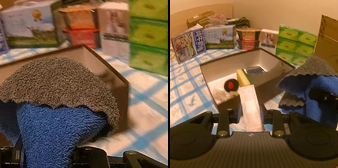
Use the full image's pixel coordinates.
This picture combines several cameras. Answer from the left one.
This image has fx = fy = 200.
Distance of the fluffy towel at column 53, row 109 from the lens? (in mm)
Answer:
117 mm.
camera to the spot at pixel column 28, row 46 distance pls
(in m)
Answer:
0.935 m.
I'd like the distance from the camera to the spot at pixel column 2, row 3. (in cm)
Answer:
126.3 cm.
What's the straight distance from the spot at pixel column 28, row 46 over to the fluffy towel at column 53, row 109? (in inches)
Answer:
34.5 in.
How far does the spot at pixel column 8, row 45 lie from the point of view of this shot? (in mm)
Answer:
964 mm.
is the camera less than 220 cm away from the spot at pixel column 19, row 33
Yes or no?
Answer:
Yes.
